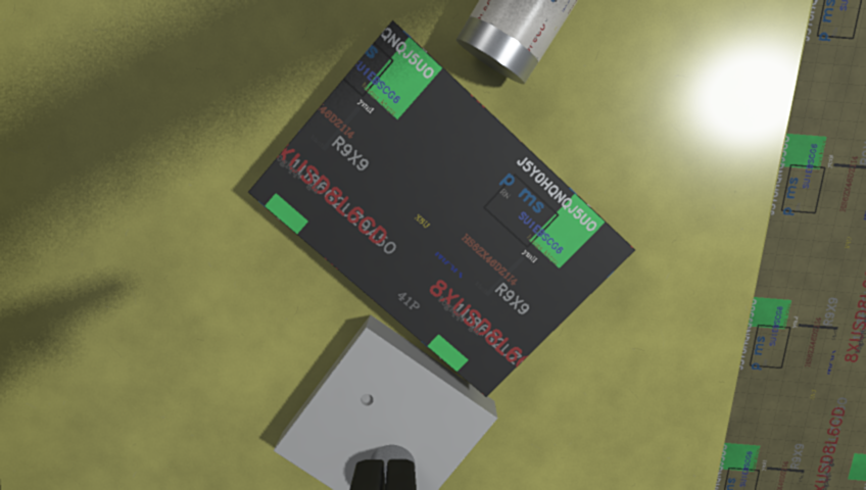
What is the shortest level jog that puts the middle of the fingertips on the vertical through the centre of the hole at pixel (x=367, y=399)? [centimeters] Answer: Roughly 12 centimeters
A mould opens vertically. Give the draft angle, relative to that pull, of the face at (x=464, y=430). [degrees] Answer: Roughly 90 degrees
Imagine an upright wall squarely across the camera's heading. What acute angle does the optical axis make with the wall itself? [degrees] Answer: Roughly 12 degrees
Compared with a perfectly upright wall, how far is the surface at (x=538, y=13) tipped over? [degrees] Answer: Roughly 70 degrees
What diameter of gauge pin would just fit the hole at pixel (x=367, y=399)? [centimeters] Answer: Roughly 1 centimeter
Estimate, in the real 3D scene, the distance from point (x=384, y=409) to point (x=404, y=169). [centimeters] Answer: Roughly 17 centimeters
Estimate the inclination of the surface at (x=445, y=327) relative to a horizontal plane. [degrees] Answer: Roughly 0 degrees
